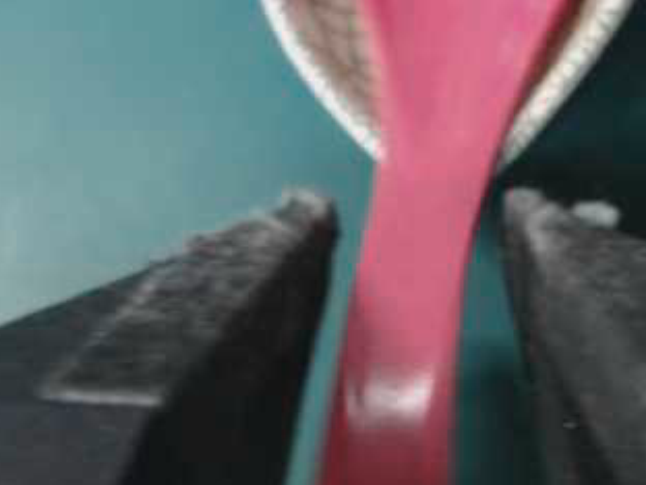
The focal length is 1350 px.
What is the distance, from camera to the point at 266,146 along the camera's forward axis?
206 millimetres

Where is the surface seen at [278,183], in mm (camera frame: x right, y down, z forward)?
(-7, -9, 204)

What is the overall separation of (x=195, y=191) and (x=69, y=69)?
32 mm

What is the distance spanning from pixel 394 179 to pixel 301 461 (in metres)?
0.042

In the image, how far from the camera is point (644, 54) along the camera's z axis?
199mm

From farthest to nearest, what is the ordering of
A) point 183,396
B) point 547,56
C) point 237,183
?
point 237,183 → point 547,56 → point 183,396

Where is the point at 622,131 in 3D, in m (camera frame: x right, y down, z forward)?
(0.044, -0.016, 0.195)

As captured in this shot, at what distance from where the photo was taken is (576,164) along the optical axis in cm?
19.5

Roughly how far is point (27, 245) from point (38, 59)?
0.032m

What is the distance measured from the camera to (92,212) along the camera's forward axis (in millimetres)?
208

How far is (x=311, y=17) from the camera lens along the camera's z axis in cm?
18.9

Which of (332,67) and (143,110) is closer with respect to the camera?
(332,67)

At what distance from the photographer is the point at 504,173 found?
19.7 cm

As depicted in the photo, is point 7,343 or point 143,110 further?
point 143,110

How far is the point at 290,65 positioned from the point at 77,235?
42 millimetres

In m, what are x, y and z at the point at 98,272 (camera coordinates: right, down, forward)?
(-0.033, 0.004, 0.204)

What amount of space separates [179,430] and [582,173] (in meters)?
0.104

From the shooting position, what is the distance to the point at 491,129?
0.553 feet

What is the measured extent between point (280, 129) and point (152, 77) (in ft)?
0.078

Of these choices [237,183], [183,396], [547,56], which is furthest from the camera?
[237,183]

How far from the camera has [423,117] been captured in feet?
0.572

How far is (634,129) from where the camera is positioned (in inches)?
7.66

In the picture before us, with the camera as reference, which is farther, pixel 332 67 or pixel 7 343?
pixel 332 67
